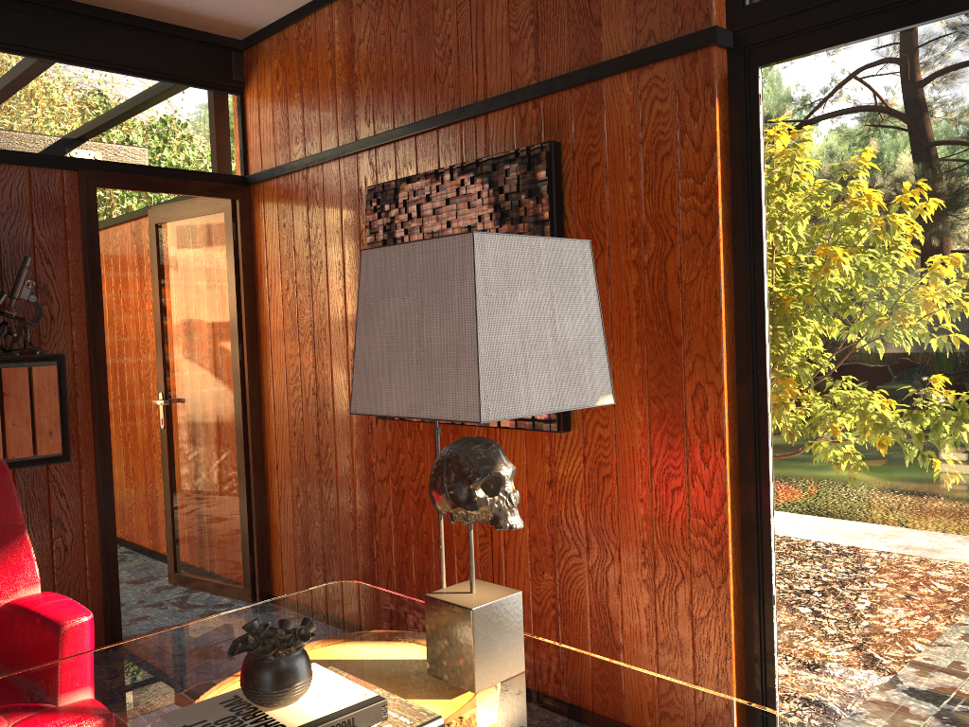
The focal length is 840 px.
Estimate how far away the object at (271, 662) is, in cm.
120.1
